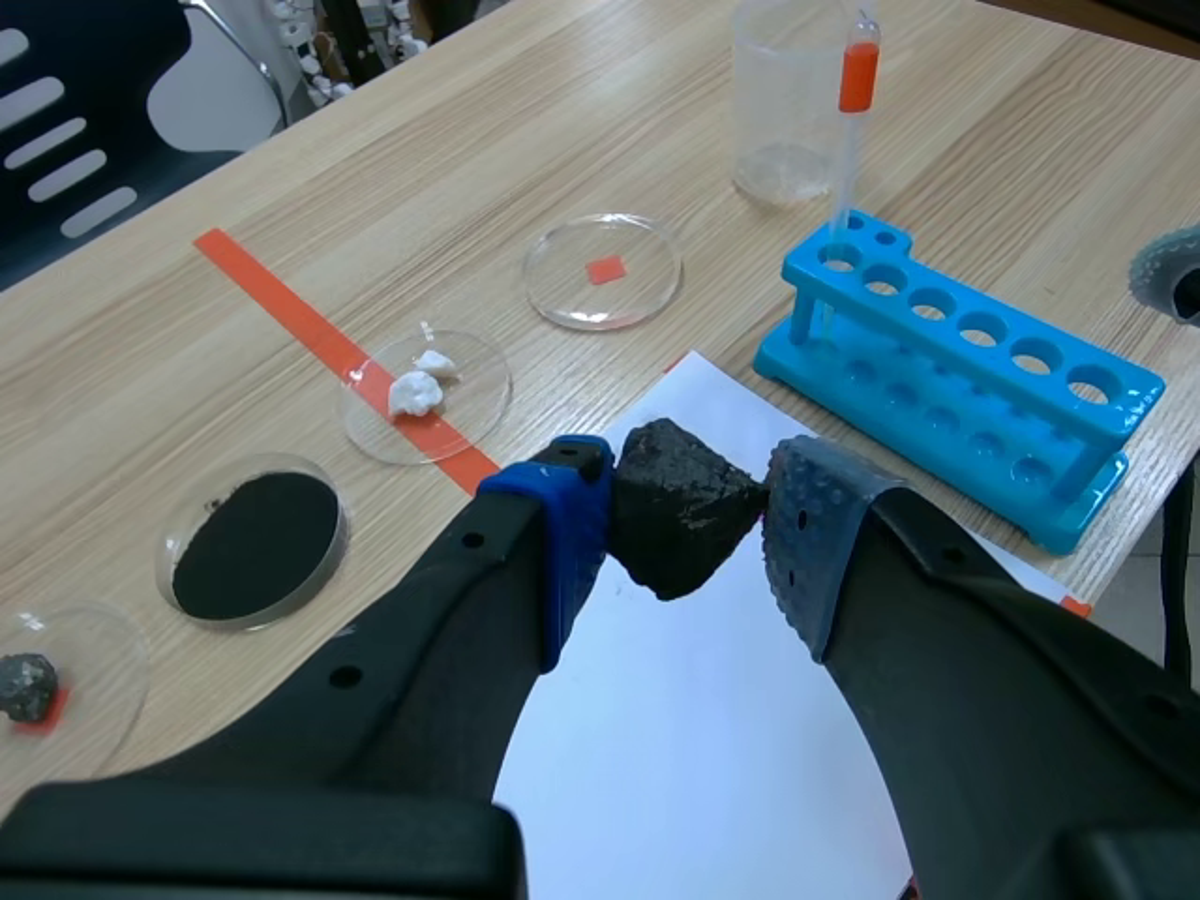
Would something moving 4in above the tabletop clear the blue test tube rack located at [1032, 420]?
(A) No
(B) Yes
B
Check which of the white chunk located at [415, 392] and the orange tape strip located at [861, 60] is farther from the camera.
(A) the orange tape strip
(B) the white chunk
B
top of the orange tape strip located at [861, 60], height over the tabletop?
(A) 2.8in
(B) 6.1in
B
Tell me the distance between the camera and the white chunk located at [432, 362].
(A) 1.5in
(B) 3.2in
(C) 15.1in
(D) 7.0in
C
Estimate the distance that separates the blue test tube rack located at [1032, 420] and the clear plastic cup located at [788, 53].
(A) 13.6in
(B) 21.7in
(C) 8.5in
C
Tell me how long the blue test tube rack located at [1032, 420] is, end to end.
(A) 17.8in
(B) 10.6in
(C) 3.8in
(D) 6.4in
D
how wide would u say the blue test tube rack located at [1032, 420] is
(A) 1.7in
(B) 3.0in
B
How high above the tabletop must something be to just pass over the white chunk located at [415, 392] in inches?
0.6in.
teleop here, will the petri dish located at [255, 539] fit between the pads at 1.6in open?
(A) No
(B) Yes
A
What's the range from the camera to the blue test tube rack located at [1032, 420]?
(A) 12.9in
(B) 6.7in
A
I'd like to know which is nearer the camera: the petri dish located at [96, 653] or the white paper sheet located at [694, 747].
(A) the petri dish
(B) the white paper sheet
B
